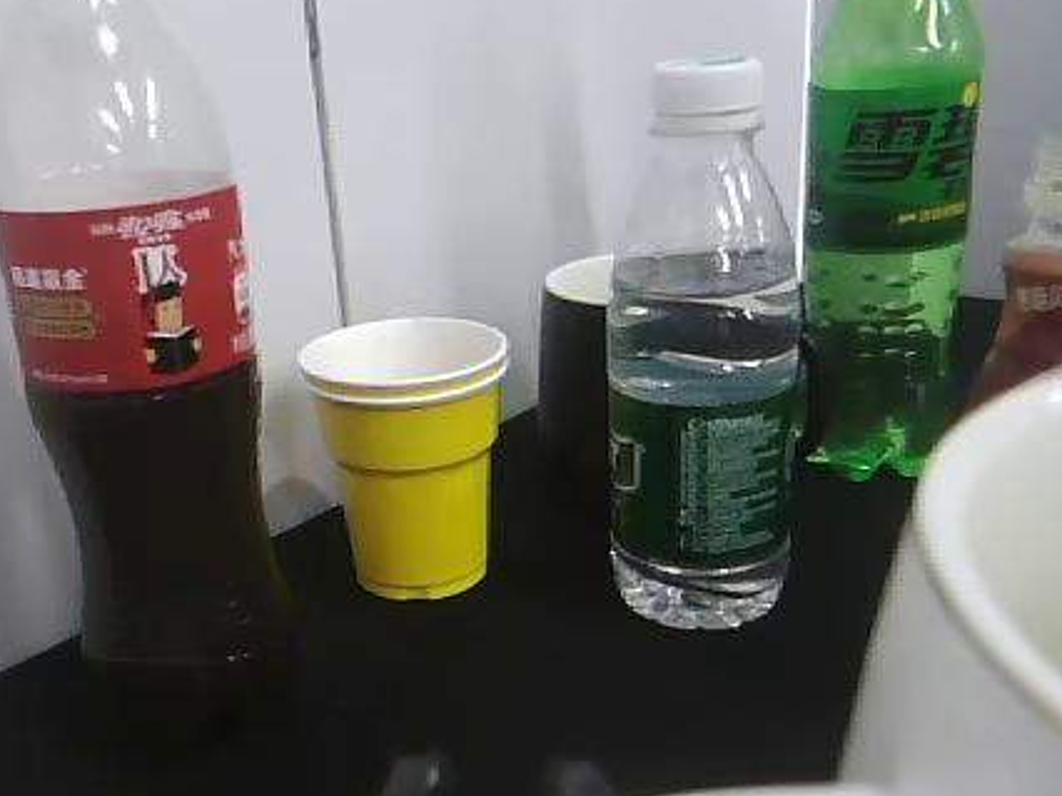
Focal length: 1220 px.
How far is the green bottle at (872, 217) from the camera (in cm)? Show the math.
Real size ≈ 5.7 cm
Edges: (808, 213), (965, 225)
Size in pixels = √((965 - 808)² + (225 - 213)²) = 157 px
Distance from the camera = focal length × real size / size in pixels = 1220 × 5.7 / 157 = 44.3 cm
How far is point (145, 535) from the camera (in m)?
0.33
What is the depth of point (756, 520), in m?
0.38
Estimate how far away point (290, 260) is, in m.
0.46
